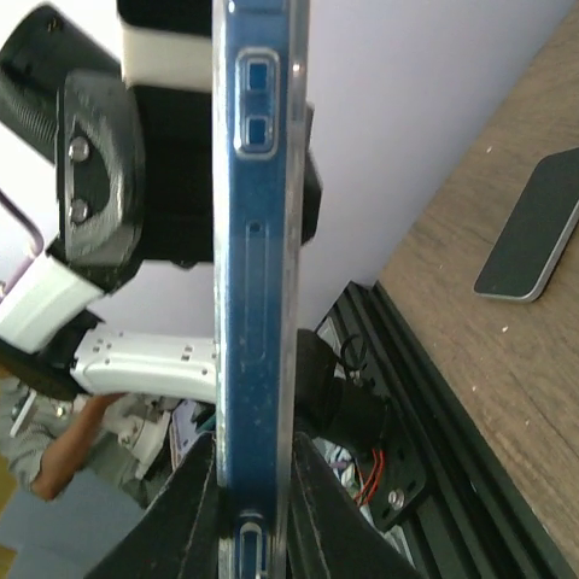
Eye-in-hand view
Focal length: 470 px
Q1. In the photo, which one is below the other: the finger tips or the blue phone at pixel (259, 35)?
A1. The finger tips.

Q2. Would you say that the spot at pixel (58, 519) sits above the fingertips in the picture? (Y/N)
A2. N.

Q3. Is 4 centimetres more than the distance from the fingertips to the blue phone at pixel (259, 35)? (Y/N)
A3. N.

